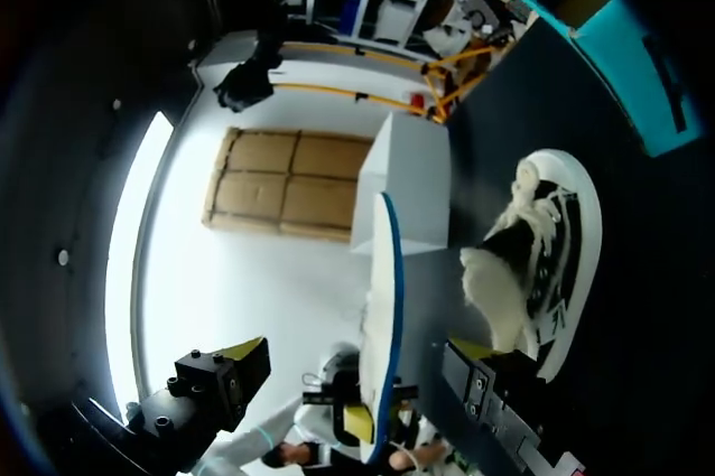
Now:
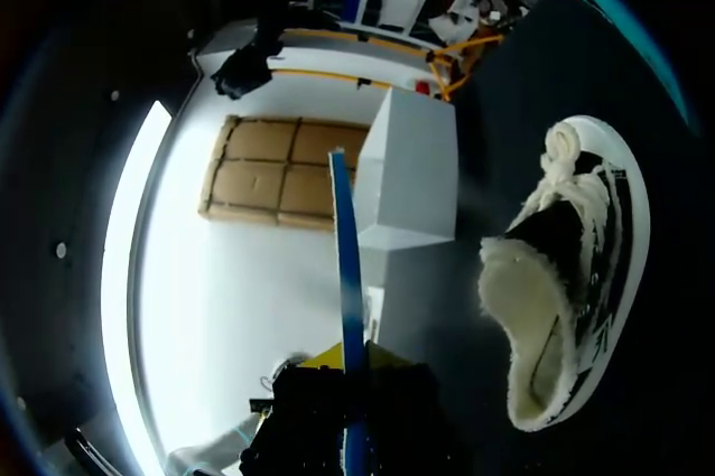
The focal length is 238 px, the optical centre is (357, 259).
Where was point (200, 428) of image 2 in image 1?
hidden
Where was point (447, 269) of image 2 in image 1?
[442, 270]
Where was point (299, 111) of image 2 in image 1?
[299, 124]
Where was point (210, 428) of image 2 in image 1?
hidden
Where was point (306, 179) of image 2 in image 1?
[307, 190]
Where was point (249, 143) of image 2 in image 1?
[251, 155]
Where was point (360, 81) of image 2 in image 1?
[357, 95]
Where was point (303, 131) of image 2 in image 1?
[303, 143]
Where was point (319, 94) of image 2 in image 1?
[318, 107]
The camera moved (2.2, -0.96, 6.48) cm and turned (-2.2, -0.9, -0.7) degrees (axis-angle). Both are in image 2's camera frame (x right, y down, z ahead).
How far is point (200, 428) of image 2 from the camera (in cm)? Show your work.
Same point in image 1: hidden, so can't triangulate
Estimated depth ≈ 130.8 cm
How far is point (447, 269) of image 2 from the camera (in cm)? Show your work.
Same point in image 1: (442, 270)
Lens distortion: small
Corrected for the turn = (442, 270) rotated by (2.2, 0.9, 0.7) degrees = (446, 262)
Parallax in y = 262 − 269 = -7 px, too small to triangulate
Estimated depth ≈ 39.2 cm
